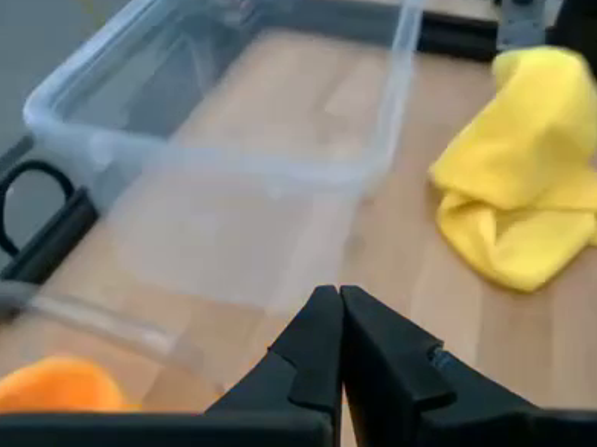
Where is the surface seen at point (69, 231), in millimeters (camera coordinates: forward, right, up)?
(373, -175, -6)

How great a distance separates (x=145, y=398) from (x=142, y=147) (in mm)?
158

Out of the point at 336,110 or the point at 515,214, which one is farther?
the point at 336,110

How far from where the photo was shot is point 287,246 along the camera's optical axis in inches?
11.05

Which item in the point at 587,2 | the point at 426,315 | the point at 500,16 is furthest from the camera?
the point at 500,16

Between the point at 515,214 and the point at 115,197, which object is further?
the point at 515,214

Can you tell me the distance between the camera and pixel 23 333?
325 mm

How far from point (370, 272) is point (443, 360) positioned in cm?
30.0

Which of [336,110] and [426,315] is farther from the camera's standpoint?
[336,110]

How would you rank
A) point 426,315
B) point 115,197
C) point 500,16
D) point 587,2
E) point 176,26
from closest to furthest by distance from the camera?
1. point 115,197
2. point 426,315
3. point 176,26
4. point 587,2
5. point 500,16

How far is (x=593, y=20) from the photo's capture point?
0.517 meters

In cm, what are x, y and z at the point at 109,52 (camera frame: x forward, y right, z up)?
(30.1, -11.6, 10.4)

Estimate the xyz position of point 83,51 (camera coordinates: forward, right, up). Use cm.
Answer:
(28.7, -12.6, 10.1)

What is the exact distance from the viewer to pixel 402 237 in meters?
0.394

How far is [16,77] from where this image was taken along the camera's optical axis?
214.0 centimetres

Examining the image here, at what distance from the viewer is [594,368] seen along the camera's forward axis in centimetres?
31.7

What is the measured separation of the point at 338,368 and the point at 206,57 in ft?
1.454

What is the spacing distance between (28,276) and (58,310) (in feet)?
0.114

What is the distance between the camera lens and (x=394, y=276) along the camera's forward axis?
366mm

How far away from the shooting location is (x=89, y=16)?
2.550 m

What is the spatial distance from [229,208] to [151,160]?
51 mm

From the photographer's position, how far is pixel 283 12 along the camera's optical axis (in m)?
0.421

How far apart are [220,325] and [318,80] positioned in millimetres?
326
